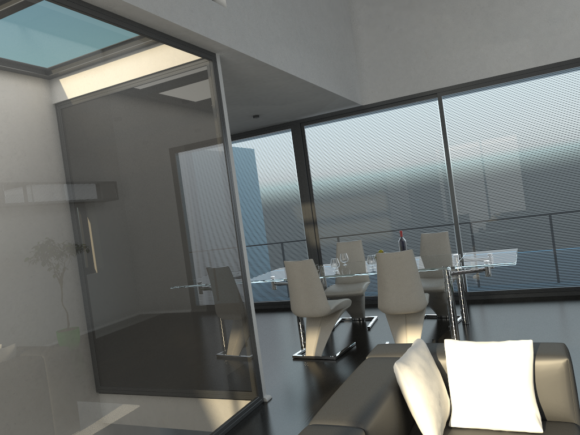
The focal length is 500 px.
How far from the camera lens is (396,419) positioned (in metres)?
2.05

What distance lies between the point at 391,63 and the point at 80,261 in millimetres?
5225

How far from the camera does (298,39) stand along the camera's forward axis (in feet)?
16.4

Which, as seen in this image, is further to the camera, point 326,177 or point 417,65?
point 326,177

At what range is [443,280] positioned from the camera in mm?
5272

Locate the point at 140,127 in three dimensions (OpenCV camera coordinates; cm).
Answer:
(-89, -54, 299)

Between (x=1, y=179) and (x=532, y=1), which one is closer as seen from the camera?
(x=1, y=179)

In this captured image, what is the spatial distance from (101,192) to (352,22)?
5.13m

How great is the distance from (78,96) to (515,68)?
518 centimetres

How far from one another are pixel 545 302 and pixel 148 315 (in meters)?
4.71

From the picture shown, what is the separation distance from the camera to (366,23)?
6.67 m

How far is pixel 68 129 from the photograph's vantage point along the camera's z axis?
2513mm

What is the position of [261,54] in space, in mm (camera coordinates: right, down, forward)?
(-239, -1367, 4203)

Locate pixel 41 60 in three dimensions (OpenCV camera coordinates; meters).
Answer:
(-1.19, -0.75, 2.41)

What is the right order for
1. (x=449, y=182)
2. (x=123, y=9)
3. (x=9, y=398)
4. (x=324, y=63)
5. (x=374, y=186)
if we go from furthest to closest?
(x=374, y=186) > (x=449, y=182) > (x=324, y=63) > (x=123, y=9) > (x=9, y=398)

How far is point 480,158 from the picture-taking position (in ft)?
20.3

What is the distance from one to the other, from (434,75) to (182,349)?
4860 mm

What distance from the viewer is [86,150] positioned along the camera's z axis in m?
2.60

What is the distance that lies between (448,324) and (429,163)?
2.16 m

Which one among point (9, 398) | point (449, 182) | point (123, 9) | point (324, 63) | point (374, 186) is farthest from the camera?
point (374, 186)

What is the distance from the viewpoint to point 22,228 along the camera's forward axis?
222 centimetres

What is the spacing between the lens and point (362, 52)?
6.73 meters

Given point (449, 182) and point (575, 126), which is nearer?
point (575, 126)
